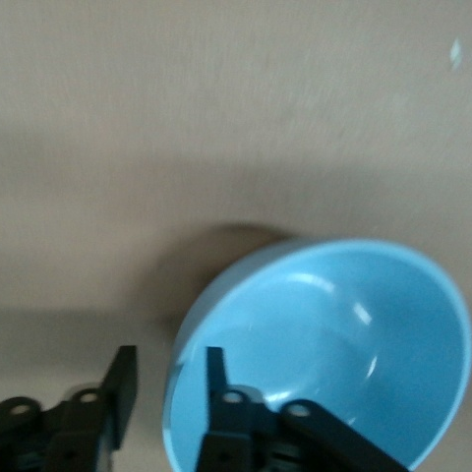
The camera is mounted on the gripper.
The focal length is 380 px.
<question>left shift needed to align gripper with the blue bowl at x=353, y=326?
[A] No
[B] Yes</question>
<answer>A</answer>
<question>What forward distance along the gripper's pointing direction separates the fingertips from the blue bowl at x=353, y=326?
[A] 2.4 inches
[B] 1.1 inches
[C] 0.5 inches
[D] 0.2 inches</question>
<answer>B</answer>
